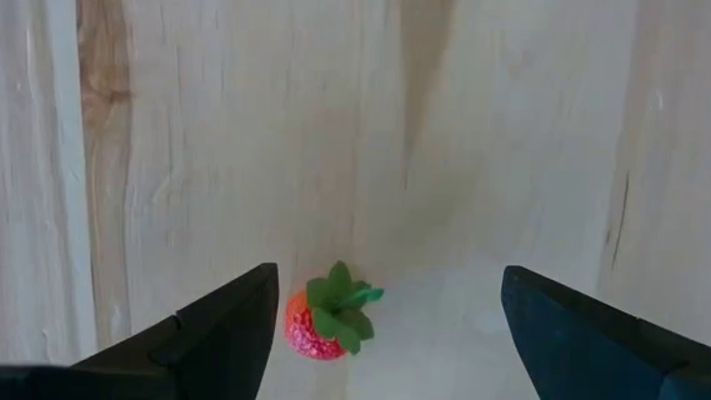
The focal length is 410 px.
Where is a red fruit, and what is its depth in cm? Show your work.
Position in the image: (318, 348)
Edge pixels: (287, 304), (324, 359)
Size in pixels = √((324 - 287)² + (359 - 304)²) = 66 px
Real size ≈ 2.1 cm
Distance from the camera = focal length × real size / size in pixels = 410 × 2.1 / 66 = 13.0 cm
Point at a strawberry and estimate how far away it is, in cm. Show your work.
Position in the image: (326, 321)
Edge pixels: (305, 355), (356, 281)
Size in pixels = √((356 - 305)² + (355 - 281)²) = 90 px
Real size ≈ 2.9 cm
Distance from the camera = focal length × real size / size in pixels = 410 × 2.9 / 90 = 13.2 cm
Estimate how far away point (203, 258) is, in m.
0.136
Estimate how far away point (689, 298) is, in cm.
14.7
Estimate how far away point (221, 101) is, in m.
0.128
